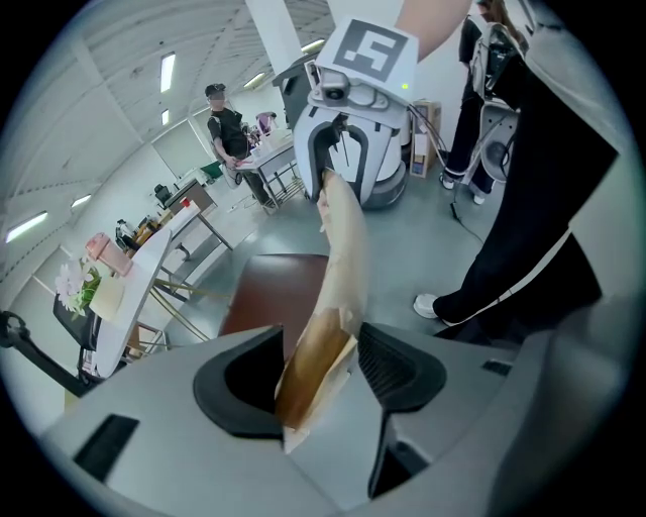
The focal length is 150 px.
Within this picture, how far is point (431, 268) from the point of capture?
72.6 centimetres

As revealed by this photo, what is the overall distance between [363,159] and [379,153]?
1.6 cm

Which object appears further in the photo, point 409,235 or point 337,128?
point 409,235

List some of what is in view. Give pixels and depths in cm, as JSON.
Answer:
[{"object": "backrest", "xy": [338, 264], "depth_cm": 9.7}]

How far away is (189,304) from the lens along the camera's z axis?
1083 mm

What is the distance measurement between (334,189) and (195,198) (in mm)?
3482

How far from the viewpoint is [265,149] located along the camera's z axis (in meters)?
1.15

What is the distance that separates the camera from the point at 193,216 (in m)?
0.92

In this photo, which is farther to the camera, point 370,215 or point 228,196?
point 228,196

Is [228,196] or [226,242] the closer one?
[226,242]

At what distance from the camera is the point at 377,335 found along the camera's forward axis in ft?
0.23

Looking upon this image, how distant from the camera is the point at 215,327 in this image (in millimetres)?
896

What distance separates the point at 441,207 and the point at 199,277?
2.27 metres

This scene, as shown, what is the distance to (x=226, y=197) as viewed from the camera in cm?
279.8

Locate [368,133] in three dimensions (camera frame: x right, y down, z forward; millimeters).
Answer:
(49, -123, 127)

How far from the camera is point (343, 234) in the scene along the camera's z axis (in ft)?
0.34

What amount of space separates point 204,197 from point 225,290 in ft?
8.42

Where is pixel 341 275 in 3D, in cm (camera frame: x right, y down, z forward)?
(1.3, 1.3, 9.4)
